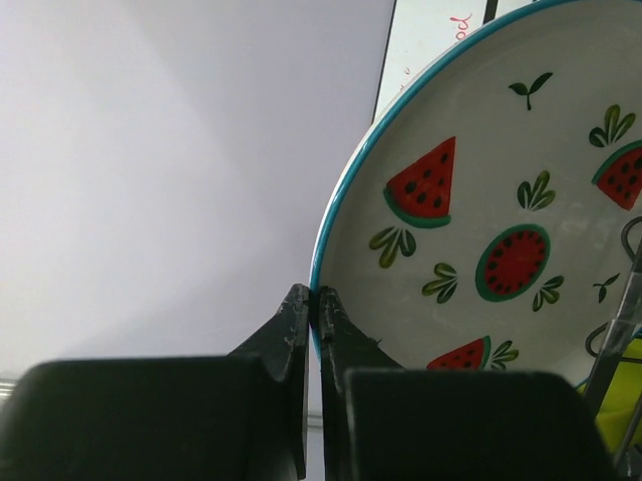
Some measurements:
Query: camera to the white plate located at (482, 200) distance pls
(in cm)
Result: 14.7 centimetres
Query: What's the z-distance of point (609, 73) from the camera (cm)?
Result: 13.8 centimetres
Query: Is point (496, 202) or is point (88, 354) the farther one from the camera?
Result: Point (88, 354)
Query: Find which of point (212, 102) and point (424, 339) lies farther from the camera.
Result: Point (212, 102)
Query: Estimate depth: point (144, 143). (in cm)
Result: 68.1 centimetres
